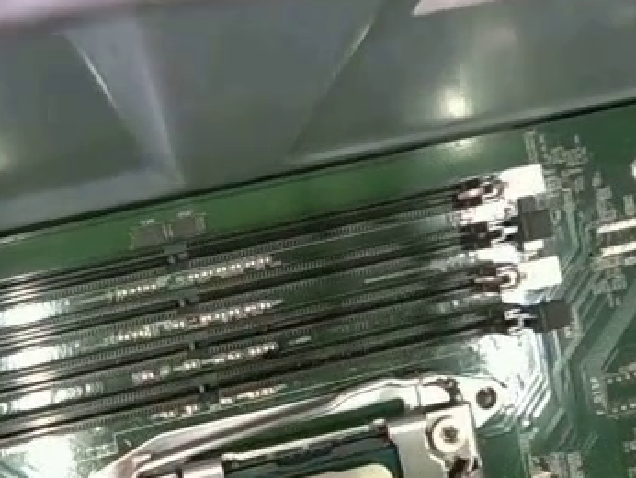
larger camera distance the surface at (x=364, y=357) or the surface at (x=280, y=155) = the surface at (x=364, y=357)
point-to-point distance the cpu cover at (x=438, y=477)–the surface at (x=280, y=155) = 8 cm
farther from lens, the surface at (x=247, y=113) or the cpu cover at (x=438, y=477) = the cpu cover at (x=438, y=477)
